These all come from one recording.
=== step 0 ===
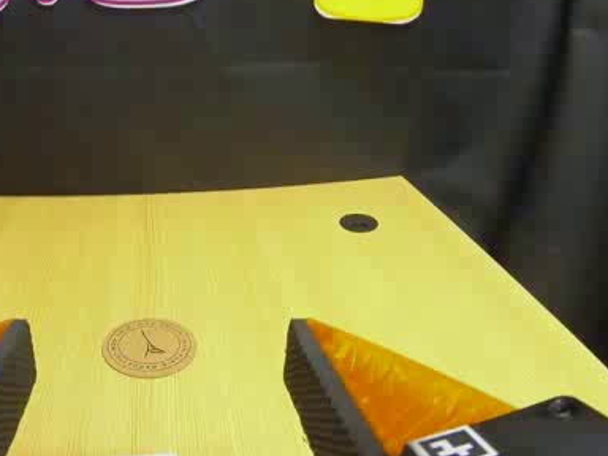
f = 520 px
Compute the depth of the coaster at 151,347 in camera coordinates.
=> 45.3 cm
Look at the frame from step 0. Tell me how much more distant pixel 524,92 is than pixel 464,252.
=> 12.1 cm
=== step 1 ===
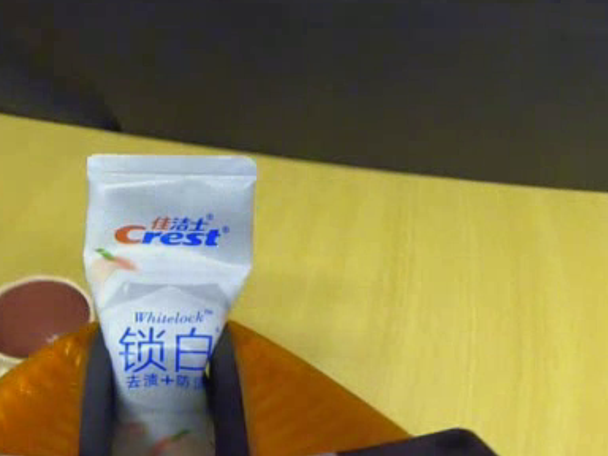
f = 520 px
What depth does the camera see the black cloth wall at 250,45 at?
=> 41.5 cm
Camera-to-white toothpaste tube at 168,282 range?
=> 12.8 cm
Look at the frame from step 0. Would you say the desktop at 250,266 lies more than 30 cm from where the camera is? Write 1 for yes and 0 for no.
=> 1
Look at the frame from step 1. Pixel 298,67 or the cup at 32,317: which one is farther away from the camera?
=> pixel 298,67
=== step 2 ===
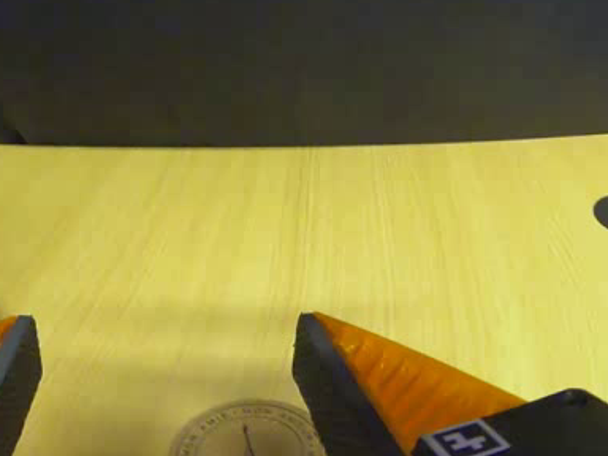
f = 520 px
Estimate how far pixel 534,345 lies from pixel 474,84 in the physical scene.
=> 25.9 cm
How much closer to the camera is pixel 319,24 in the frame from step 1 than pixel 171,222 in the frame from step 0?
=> 27.4 cm
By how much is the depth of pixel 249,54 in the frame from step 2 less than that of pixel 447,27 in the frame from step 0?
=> 26.6 cm
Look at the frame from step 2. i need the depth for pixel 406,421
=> 10.6 cm
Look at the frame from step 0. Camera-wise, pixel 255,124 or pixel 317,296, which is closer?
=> pixel 317,296
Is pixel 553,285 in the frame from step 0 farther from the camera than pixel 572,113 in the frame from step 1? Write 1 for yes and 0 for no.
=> 1
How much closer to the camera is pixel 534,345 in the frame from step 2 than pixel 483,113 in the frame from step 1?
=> 13.7 cm
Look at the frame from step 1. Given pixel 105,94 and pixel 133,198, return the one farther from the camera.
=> pixel 105,94
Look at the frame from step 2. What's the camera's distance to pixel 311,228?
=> 40.9 cm
